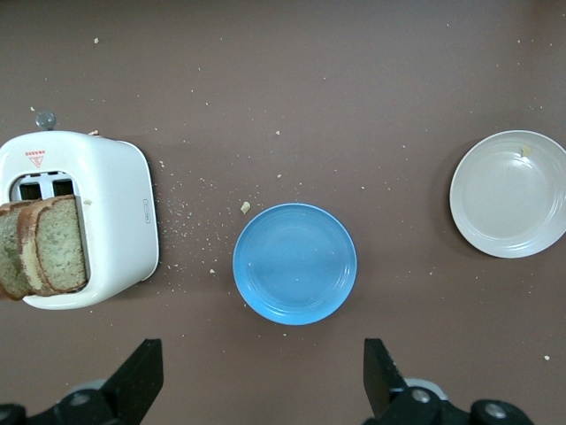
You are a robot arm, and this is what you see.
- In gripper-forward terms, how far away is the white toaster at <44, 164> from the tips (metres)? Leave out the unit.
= 0.25
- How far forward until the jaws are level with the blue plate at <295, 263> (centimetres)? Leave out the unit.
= 40
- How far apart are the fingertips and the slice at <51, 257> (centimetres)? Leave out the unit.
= 32
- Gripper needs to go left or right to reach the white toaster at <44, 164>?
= left
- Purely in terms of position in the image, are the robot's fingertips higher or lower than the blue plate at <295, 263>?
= lower
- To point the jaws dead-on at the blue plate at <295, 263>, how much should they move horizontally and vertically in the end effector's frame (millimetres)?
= 26 right, 50 down
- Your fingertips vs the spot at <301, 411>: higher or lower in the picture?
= higher
